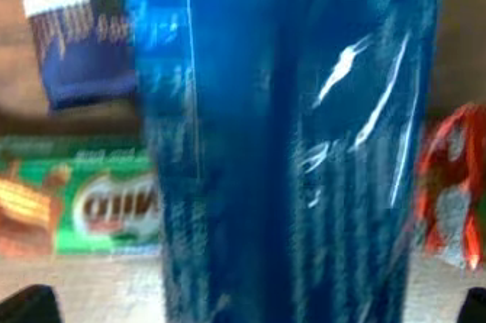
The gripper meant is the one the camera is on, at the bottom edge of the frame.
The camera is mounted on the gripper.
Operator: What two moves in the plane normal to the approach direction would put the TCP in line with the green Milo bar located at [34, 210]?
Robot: Left by 51 mm, then up by 10 mm
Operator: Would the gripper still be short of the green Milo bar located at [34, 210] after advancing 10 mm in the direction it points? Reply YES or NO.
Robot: YES
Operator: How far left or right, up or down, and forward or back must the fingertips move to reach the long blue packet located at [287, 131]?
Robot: Right by 5 mm, then up by 47 mm, then back by 16 mm
